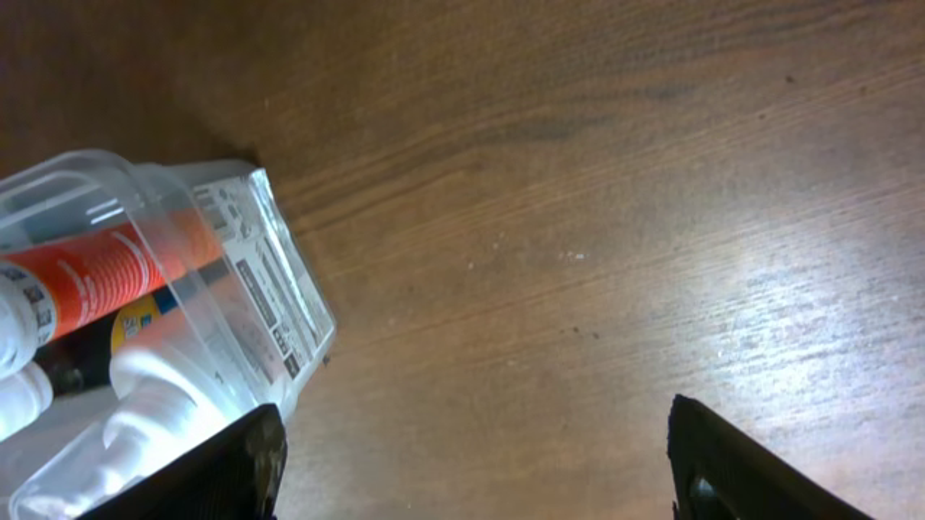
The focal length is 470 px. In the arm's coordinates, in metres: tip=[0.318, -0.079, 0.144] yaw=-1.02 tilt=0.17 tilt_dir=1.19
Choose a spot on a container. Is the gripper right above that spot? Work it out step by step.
Container: at (226, 356)
Spot straight below the gripper: (490, 239)
Offset right in the picture ≈ -0.092 m
Offset up in the picture ≈ -0.023 m
Picture right, in the arm's axes = (cos(yaw), sin(yaw)) = (cos(-1.02), sin(-1.02)) = (0.523, -0.852)
Picture up, in the arm's axes = (-sin(yaw), cos(yaw)) = (0.852, 0.523)
Move = offset right × picture right + offset up × picture up = -0.092 × (0.523, -0.852) + (-0.023) × (0.852, 0.523) = (-0.068, 0.066) m
Target = tip + move = (0.318, -0.079) + (-0.068, 0.066) = (0.250, -0.013) m
Distance to move = √((-0.068)² + 0.066²) = 0.095 m
Lined up (within 0.02 m)? 0.095 ≥ 0.02, so no
